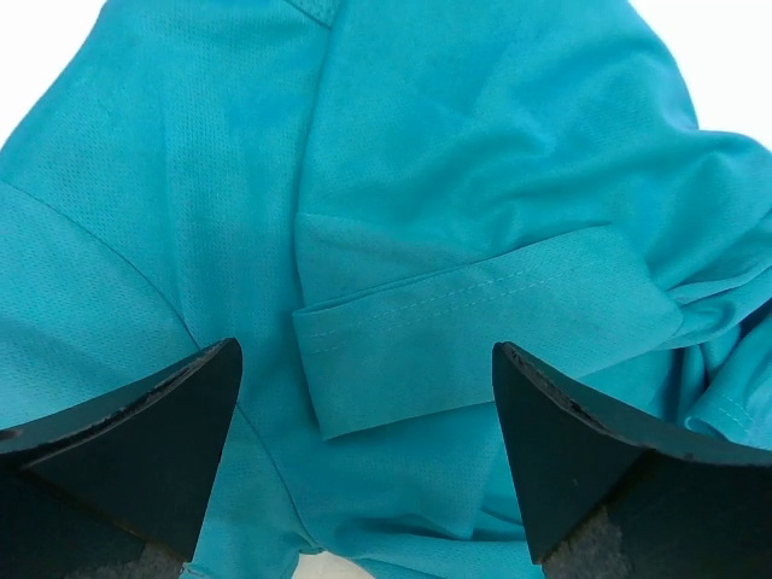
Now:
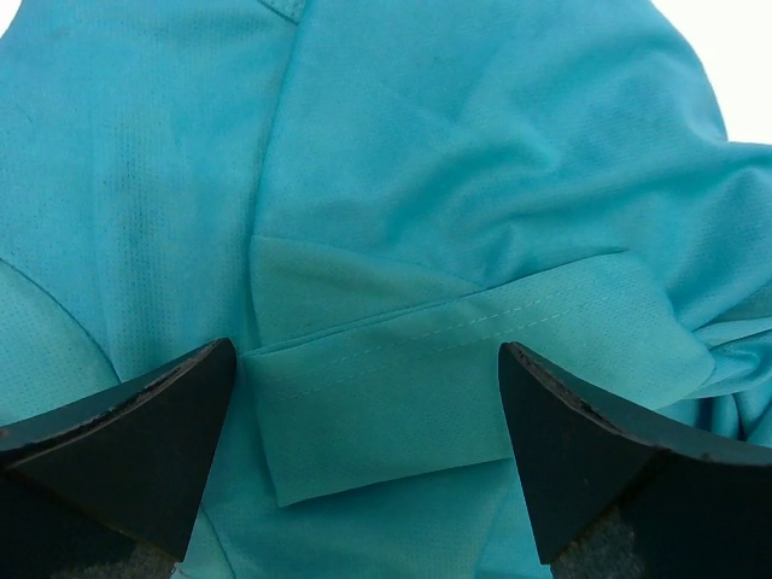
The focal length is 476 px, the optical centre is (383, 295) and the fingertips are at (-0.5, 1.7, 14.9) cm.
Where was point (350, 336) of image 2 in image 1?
[379, 298]
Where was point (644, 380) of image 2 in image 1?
[624, 331]
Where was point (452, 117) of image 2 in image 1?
[465, 110]
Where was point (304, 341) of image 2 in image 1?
[340, 303]
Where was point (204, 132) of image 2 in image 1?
[254, 123]
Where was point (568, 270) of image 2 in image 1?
[562, 240]
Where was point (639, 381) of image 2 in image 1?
[620, 332]
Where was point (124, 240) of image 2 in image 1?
[191, 216]
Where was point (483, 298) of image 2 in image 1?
[490, 264]
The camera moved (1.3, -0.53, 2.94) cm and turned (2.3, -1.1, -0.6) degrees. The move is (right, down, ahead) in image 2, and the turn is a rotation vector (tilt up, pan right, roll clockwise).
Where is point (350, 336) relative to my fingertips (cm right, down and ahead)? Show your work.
Same point in image 1: (379, 298)
Lens distortion: small
Corrected for the turn = (379, 298) rotated by (-2.3, 1.1, 0.6) degrees = (388, 317)
Disparity in x = 388 - 350 = 38 px
Pixels from centre = 388 - 383 = 5 px
Depth = (focal length · move right - pixels from centre · move ahead) / disparity = (476 · 1.3 - 5 · 2.94) / 38 = (618.8 - 14.7) / 38 = 604.1 / 38 = 15.9 cm
Right of the camera = (x - centre x) · depth / focal length = (350 - 383) · 15.9 / 476 = -1.1 cm
Down from the camera = (y - centre y) · depth / focal length = (336 - 295) · 15.9 / 476 = 1.4 cm
From the fingertips = (right, down, depth) - fingertips = (-1.1, 1.4, 15.9) - (-0.5, 1.7, 14.9) = (-0.6, -0.3, 1.0) cm
Between the fingers? maybe
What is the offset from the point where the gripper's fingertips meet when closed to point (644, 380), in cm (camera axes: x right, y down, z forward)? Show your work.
Same point in image 1: (624, 331)
Lens distortion: small
Corrected for the turn = (624, 331) rotated by (-2.3, 1.1, 0.6) degrees = (636, 353)
Disparity in y = 353 - 380 = -27 px
Pixels from centre = 353 - 295 = 58 px
Depth = (focal length · move down - pixels from centre · move ahead) / disparity = (476 · (-0.53) - 58 · 2.94) / (-27) = (-252.28 - 170.52) / (-27) = -422.8 / (-27) = 15.7 cm
Right of the camera = (x - centre x) · depth / focal length = (644 - 383) · 15.7 / 476 = 8.6 cm
Down from the camera = (y - centre y) · depth / focal length = (380 - 295) · 15.7 / 476 = 2.8 cm
From the fingertips = (right, down, depth) - fingertips = (8.6, 2.8, 15.7) - (-0.5, 1.7, 14.9) = (9.1, 1.1, 0.8) cm
Between the fingers? no
